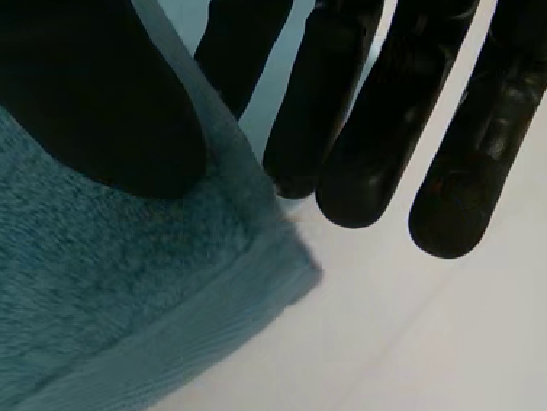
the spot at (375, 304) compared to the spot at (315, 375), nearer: the spot at (315, 375)
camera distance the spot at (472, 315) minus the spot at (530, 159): -12.2 centimeters
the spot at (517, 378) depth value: 35.8 centimeters
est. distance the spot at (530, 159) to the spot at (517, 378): 18.7 centimeters
